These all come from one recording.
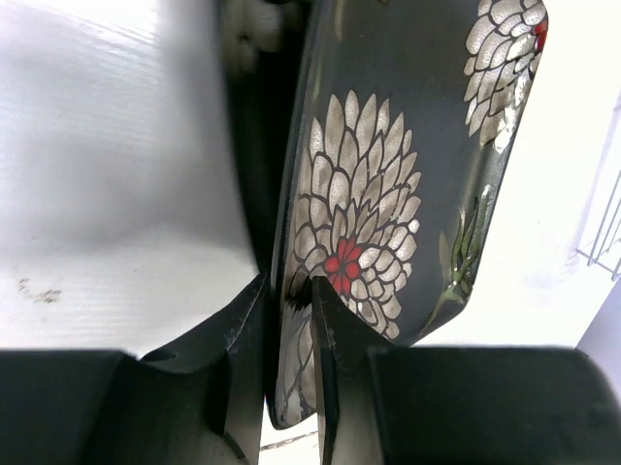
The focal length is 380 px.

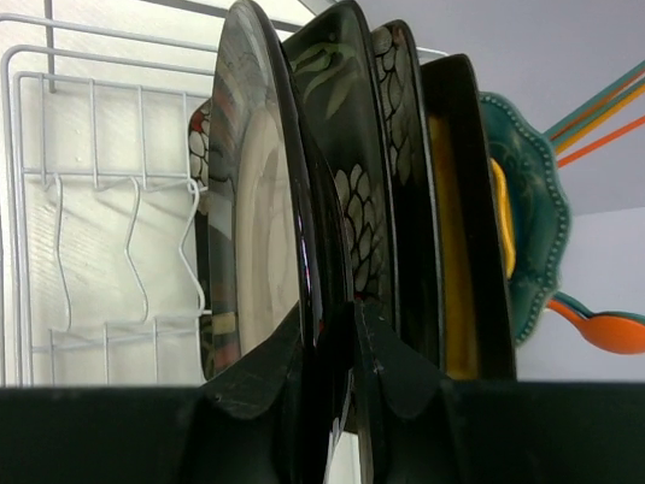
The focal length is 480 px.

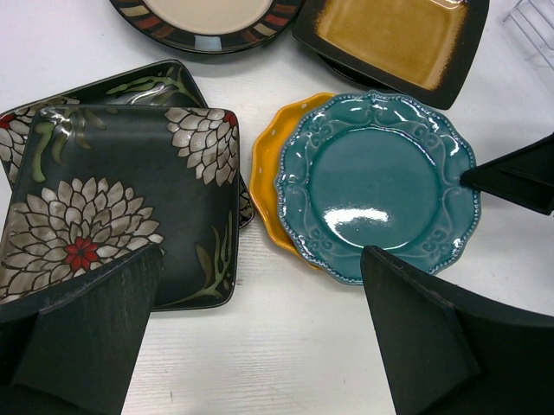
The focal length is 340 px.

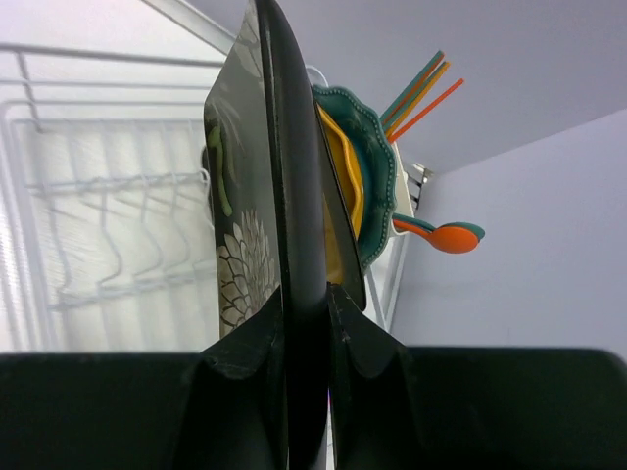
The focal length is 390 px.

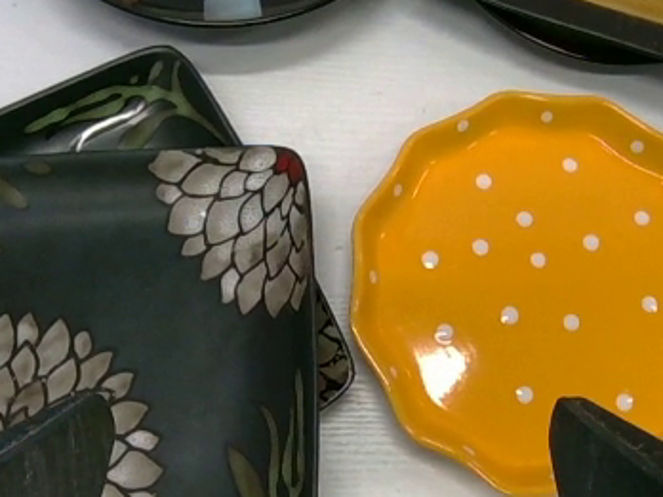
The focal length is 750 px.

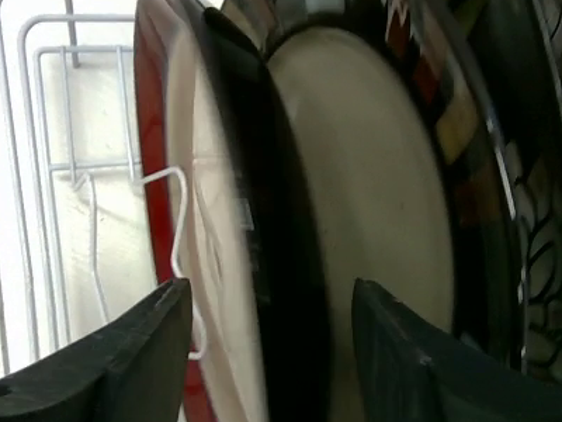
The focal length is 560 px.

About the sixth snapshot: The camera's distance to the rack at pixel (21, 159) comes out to 292mm.
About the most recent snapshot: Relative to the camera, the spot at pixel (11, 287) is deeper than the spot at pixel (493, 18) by 123mm.
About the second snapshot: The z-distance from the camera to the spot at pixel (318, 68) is 236mm.
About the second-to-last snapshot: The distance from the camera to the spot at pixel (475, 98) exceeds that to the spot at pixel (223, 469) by 98mm.
